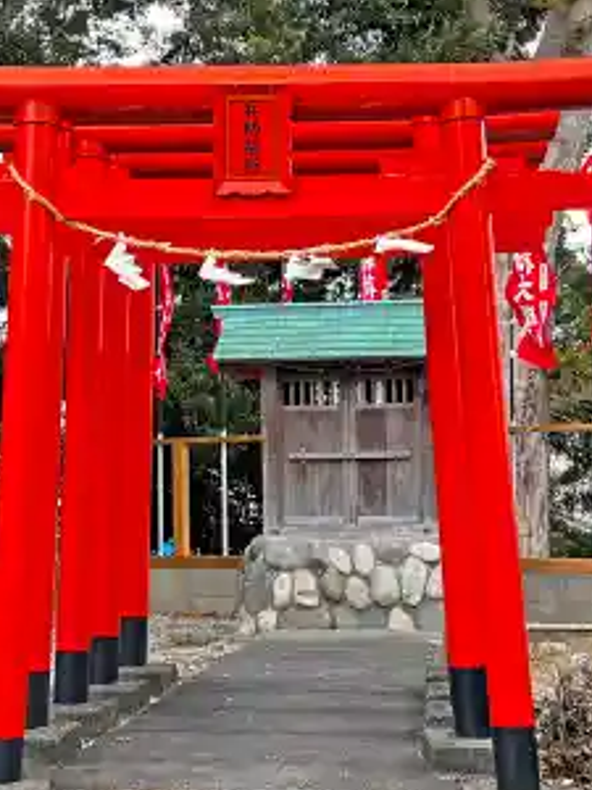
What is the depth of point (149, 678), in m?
7.445
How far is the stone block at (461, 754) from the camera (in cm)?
525.0
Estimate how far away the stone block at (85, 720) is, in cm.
607.8
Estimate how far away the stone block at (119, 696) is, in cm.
680.7
